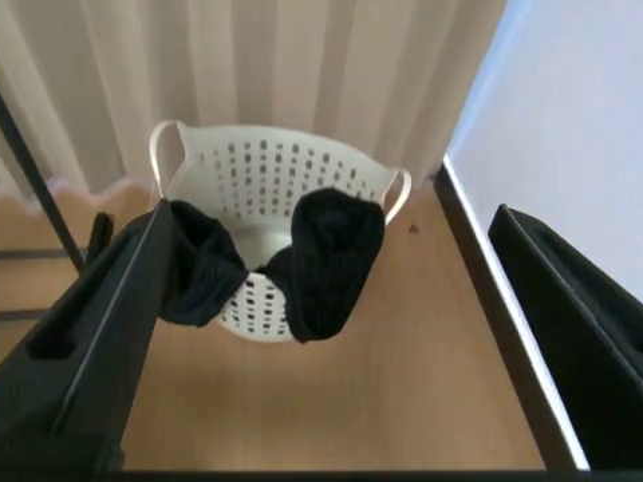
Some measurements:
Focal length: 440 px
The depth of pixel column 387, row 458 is 83 centimeters.
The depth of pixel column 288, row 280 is 65 centimeters.
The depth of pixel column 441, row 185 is 125 centimeters.
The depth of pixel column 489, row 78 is 101 centimeters.
